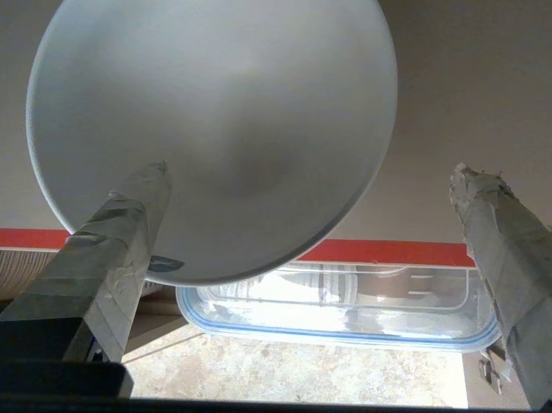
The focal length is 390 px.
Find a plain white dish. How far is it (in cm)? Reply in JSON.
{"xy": [224, 77], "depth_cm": 16.7}
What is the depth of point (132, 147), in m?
0.151
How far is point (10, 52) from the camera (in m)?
0.207
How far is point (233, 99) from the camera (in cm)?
16.8
